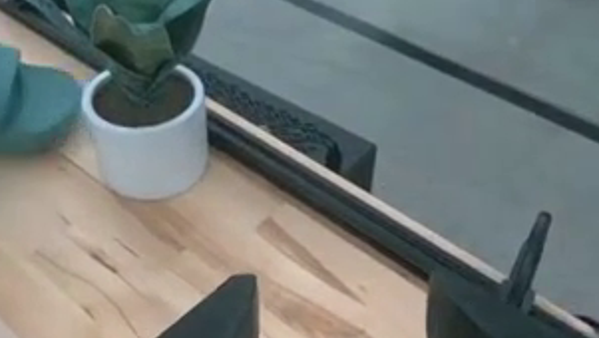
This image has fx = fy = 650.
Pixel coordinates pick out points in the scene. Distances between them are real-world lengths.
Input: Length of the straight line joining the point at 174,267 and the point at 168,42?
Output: 16.6 cm
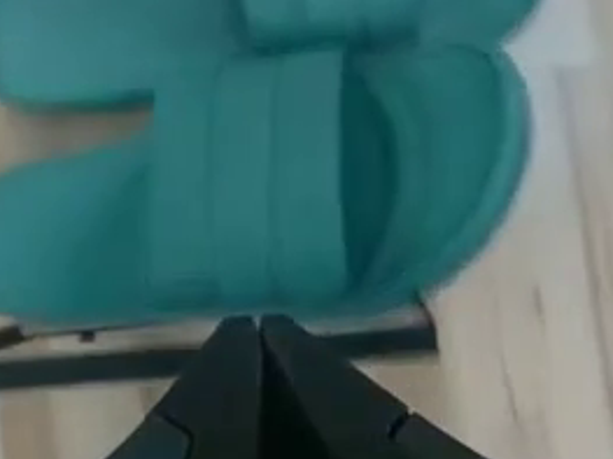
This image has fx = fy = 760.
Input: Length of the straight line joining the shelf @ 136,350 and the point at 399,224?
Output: 20.0 cm
